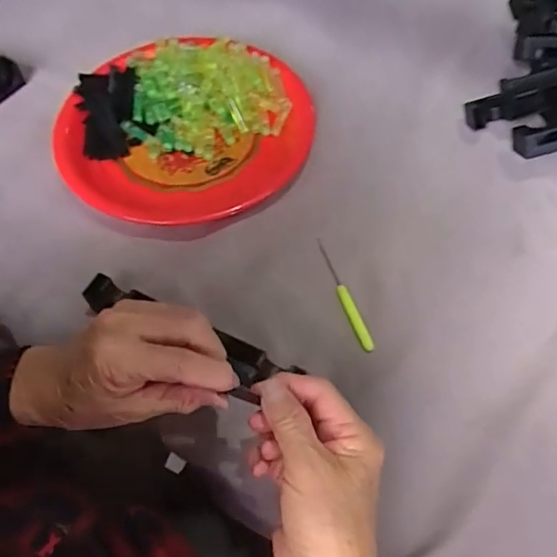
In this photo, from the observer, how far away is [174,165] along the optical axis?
1.835 feet

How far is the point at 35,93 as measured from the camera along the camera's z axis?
1.931 ft

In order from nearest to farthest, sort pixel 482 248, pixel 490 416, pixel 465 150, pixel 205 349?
1. pixel 205 349
2. pixel 490 416
3. pixel 482 248
4. pixel 465 150

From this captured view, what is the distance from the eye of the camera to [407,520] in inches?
15.19

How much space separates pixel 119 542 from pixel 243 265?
0.769 feet

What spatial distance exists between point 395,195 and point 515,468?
0.26 m

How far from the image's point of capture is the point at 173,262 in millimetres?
490

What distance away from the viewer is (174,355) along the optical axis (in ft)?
1.02

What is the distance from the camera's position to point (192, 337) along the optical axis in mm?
318

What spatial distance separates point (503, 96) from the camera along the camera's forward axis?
0.58m

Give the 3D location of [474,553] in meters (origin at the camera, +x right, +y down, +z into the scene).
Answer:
(0.132, 0.186, 0.373)

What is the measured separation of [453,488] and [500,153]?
342mm

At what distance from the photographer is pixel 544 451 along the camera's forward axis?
41.4 cm

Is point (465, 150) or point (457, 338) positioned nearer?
point (457, 338)

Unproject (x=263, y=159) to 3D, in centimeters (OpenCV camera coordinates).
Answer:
(-1.5, -12.1, 55.9)

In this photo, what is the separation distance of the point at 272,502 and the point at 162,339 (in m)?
0.17

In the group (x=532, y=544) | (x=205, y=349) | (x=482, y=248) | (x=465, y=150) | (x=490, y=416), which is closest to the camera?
(x=205, y=349)

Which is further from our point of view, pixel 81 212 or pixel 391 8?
pixel 391 8

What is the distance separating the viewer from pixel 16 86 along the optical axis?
60.2cm

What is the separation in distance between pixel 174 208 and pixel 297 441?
0.28m

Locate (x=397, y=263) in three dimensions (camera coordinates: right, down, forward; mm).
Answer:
(107, -13, 496)

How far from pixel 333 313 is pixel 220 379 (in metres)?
0.17

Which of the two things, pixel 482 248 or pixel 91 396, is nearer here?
pixel 91 396
